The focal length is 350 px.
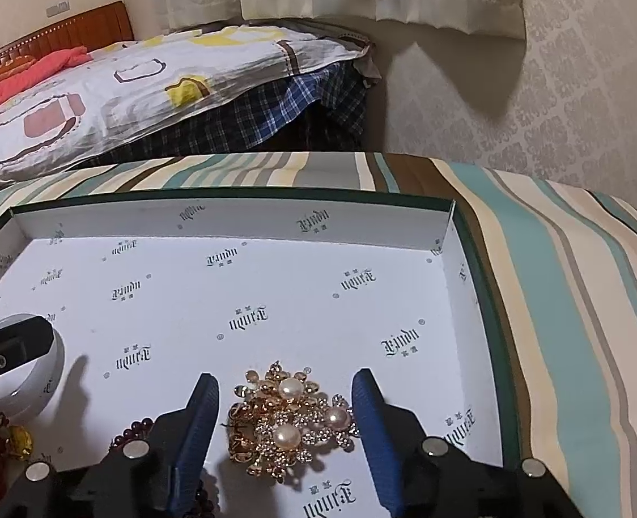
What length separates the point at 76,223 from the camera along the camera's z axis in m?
0.207

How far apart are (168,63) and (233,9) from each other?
553 millimetres

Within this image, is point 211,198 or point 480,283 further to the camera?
point 211,198

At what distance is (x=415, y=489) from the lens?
64mm

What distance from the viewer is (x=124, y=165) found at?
343mm

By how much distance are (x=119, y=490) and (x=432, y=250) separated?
0.611 feet

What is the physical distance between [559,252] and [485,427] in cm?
15.4

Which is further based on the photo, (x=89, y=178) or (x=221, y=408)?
(x=89, y=178)

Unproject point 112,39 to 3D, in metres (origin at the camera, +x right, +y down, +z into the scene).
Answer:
(-1.374, -1.614, 1.773)

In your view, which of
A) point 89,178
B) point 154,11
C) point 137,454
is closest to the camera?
point 137,454

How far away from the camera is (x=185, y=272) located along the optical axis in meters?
0.184

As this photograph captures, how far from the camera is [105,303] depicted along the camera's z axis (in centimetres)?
16.8

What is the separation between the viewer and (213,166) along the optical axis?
1.008ft

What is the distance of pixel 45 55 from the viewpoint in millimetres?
1478

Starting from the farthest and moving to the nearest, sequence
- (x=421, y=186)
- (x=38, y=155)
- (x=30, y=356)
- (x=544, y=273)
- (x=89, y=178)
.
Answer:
(x=38, y=155), (x=89, y=178), (x=421, y=186), (x=544, y=273), (x=30, y=356)

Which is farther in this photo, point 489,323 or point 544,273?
point 544,273

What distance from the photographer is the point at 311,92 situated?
2.100 ft

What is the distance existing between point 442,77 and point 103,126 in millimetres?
688

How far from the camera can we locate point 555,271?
0.606 feet

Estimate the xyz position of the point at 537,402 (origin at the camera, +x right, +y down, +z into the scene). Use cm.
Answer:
(10.1, 6.1, 12.5)

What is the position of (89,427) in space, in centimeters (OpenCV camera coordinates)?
(-10.0, 7.2, 11.4)

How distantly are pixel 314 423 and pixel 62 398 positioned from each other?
122 millimetres

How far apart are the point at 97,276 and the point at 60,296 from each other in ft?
0.092
